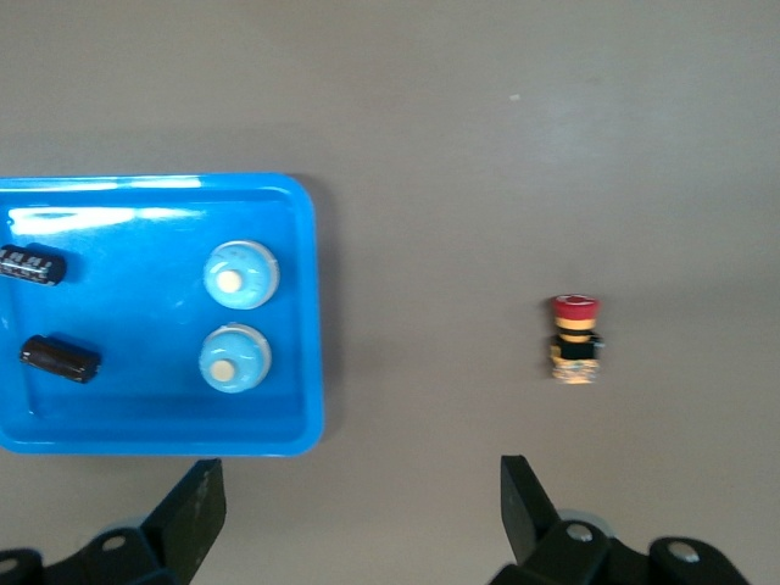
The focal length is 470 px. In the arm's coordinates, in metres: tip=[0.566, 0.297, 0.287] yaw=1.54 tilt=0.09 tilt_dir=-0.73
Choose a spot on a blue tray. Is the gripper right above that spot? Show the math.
Blue tray: pixel (137, 238)
Spot straight below the gripper: (396, 300)
Gap right in the image ≈ -0.243 m
Gap up in the image ≈ 0.062 m
Image right, in the arm's axes = (cos(yaw), sin(yaw)) = (cos(1.54), sin(1.54)) = (0.031, 1.000)
Image up, in the arm's axes = (-sin(yaw), cos(yaw)) = (-1.000, 0.031)
Move = gap right · image right + gap up · image up = -0.243 · (0.031, 1.000) + 0.062 · (-1.000, 0.031) = (-0.070, -0.241) m
New position = tip + move = (0.566, 0.297) + (-0.070, -0.241) = (0.496, 0.056) m
Length of the move = √((-0.070)² + (-0.241)²) = 0.251 m
Lined up (within 0.02 m)? 0.251 ≥ 0.02, so no
